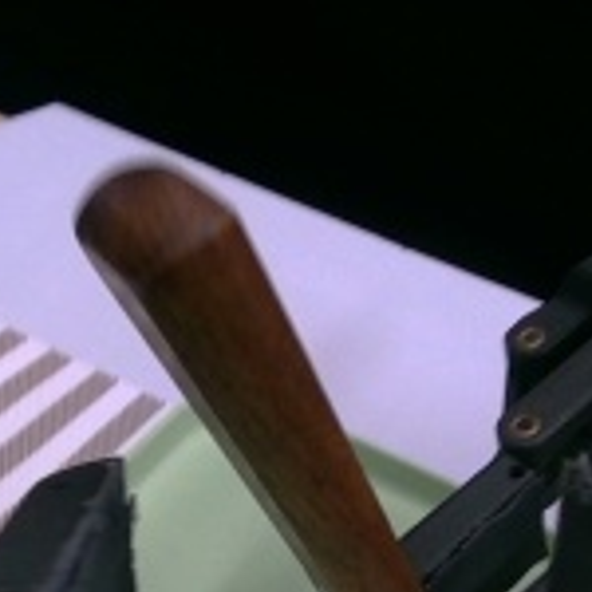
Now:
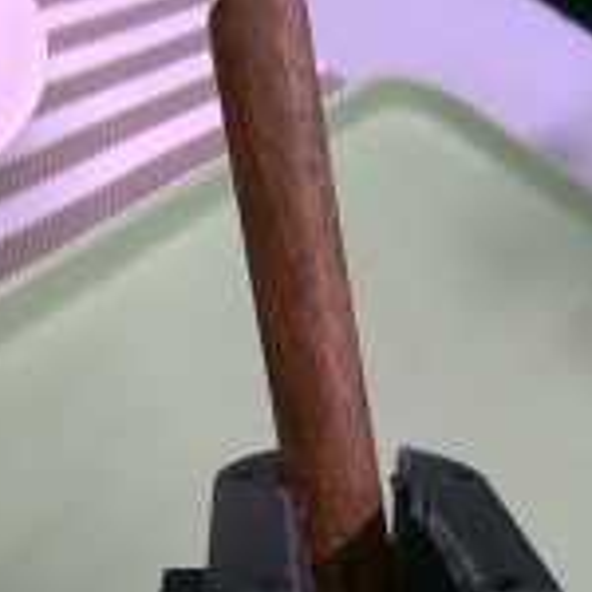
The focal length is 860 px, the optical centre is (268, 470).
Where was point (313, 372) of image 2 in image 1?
moved
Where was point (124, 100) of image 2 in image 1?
out of view
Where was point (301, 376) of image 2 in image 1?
moved
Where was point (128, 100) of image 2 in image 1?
out of view
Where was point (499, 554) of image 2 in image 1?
on the gripper
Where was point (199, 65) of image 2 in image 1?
out of view
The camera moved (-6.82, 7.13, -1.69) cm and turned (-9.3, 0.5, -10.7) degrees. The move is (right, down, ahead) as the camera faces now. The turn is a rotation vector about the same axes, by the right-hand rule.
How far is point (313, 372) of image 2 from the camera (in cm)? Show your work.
Same point in image 1: it moved, so can't triangulate
Depth by eye ≈ 8.9 cm
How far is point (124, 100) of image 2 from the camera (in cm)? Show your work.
Same point in image 1: out of view, so can't triangulate
Depth by eye ≈ 29.3 cm
